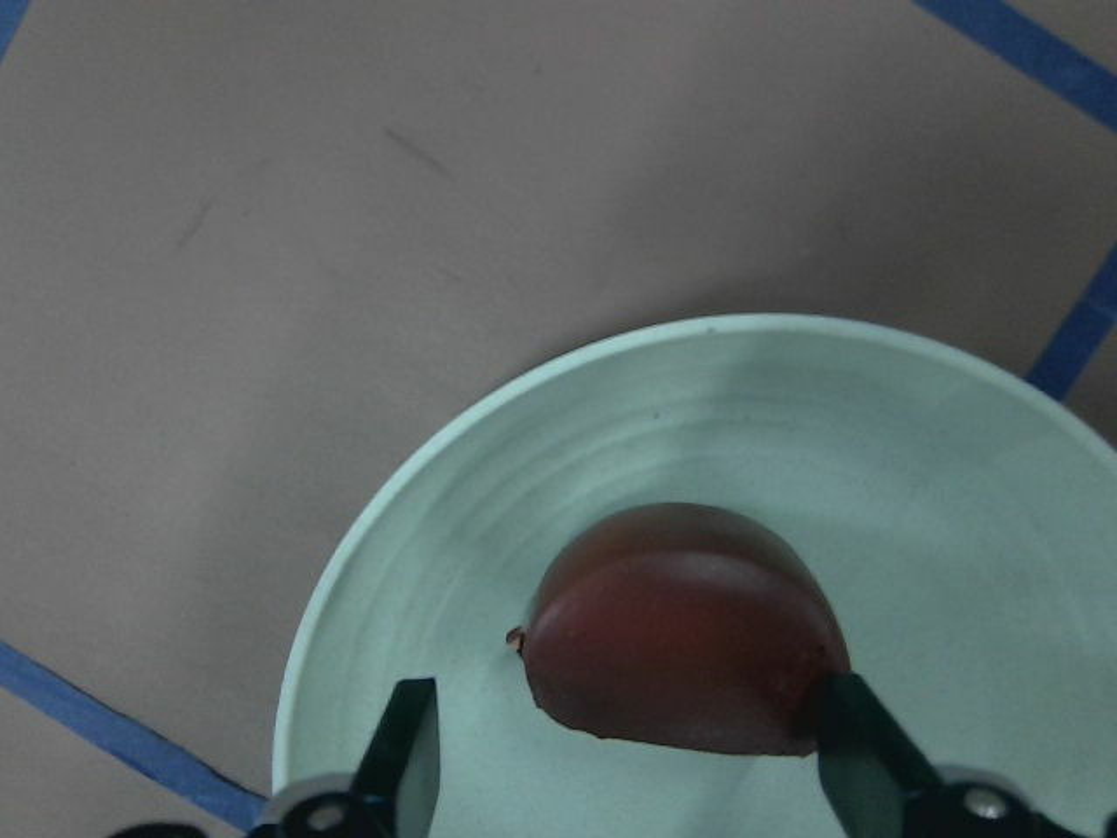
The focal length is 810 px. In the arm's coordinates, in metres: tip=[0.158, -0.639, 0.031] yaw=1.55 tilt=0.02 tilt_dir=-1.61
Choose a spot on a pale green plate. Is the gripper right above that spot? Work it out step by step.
Pale green plate: pixel (945, 498)
Going straight down, the gripper lands at: (625, 711)
Gap right in the image ≈ 0.071 m
Gap up in the image ≈ 0.038 m
Image right, in the arm's axes = (cos(yaw), sin(yaw)) = (cos(1.55), sin(1.55)) = (0.021, 1.000)
Image up, in the arm's axes = (-sin(yaw), cos(yaw)) = (-1.000, 0.021)
Move = gap right * image right + gap up * image up = 0.071 * (0.021, 1.000) + 0.038 * (-1.000, 0.021) = (-0.037, 0.072) m
Target = tip + move = (0.158, -0.639) + (-0.037, 0.072) = (0.121, -0.567) m
Length of the move = sqrt((-0.037)^2 + 0.072^2) = 0.081 m
Lined up (within 0.02 m)? 0.081 >= 0.02, so no
